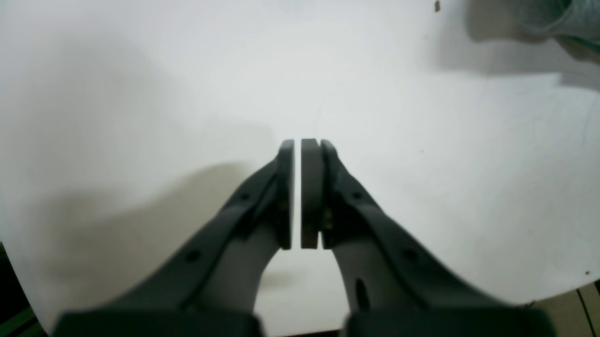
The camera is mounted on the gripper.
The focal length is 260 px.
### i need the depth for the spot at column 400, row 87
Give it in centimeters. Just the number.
14.8

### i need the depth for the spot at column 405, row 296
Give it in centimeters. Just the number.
5.3

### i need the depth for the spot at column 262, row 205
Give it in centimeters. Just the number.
8.2

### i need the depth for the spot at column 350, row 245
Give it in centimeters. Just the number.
8.4

